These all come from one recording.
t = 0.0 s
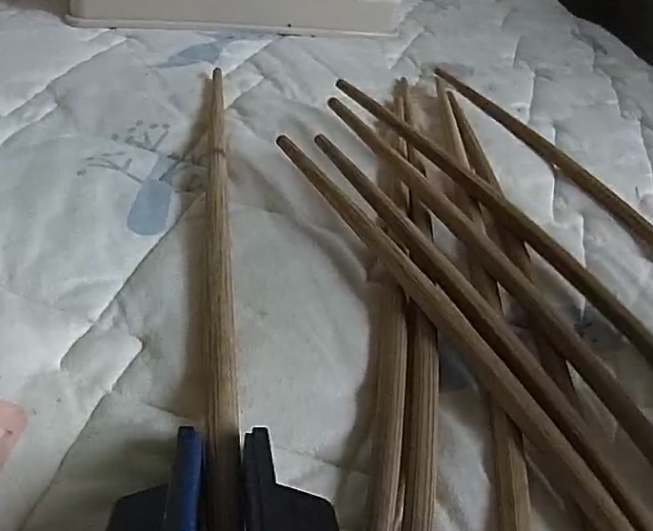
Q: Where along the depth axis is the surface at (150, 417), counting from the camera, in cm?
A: roughly 12.6 centimeters
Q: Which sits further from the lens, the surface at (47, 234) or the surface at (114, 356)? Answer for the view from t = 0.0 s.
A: the surface at (47, 234)
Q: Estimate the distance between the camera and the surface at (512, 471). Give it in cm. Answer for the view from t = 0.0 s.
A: roughly 13.5 centimeters
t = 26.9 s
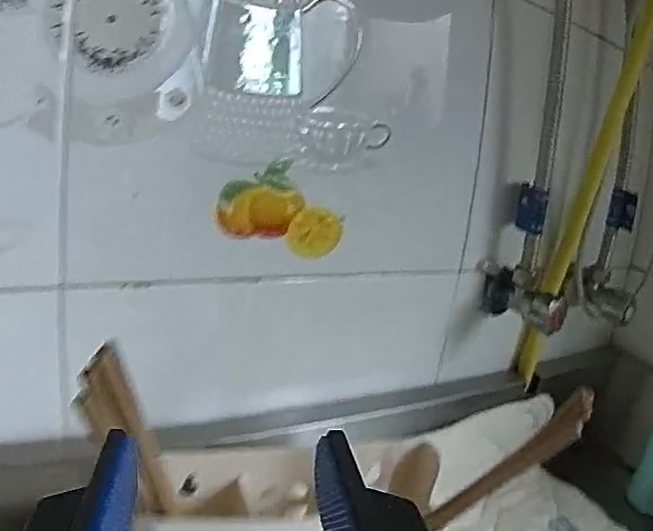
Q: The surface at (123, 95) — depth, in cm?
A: roughly 31.8 centimeters
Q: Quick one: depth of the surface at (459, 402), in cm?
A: roughly 52.7 centimeters
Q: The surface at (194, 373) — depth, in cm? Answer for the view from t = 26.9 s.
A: roughly 39.7 centimeters
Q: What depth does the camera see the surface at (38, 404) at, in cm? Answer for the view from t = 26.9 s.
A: roughly 33.9 centimeters
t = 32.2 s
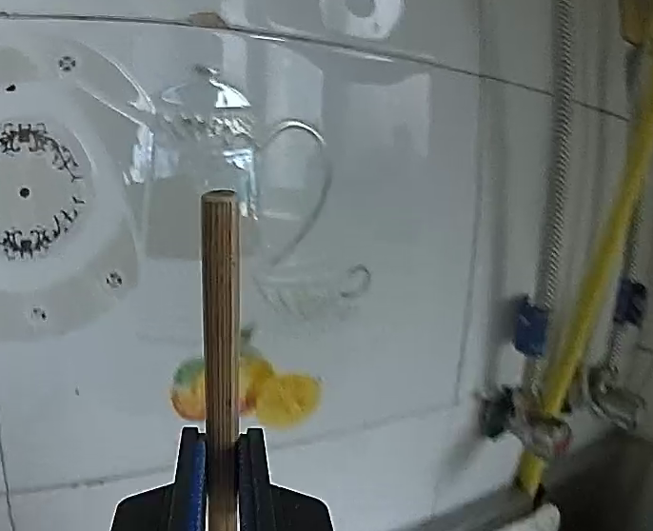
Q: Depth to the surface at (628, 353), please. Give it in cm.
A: roughly 61.4 centimeters
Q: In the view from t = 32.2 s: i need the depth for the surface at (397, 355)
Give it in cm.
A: roughly 40.4 centimeters
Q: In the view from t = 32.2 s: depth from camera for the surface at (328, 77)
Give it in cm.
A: roughly 33.3 centimeters
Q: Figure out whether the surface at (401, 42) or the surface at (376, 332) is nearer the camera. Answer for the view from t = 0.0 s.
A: the surface at (376, 332)
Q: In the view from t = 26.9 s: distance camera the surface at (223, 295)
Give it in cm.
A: roughly 39.1 centimeters
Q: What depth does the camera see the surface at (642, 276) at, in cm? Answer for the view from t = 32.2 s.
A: roughly 60.4 centimeters
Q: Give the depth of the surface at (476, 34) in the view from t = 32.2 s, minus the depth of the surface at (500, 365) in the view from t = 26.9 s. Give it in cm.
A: -18.6 centimeters
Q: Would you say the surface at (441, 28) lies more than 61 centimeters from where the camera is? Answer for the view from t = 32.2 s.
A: no
